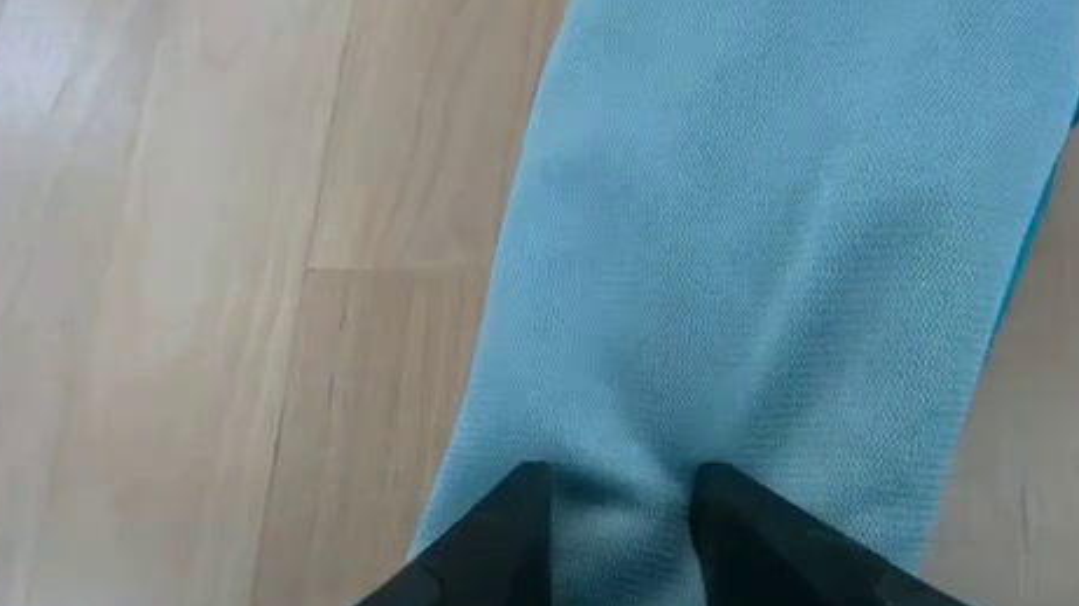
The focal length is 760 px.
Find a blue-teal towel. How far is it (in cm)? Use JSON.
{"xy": [806, 111], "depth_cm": 11.9}
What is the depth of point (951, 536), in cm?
11.0
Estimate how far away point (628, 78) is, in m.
0.125
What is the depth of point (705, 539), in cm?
10.2
